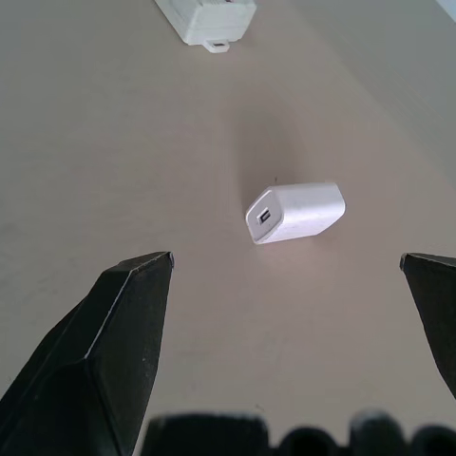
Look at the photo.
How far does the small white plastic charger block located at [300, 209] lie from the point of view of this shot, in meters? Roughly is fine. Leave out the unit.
0.21
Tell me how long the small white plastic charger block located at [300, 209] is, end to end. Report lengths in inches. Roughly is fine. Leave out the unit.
2
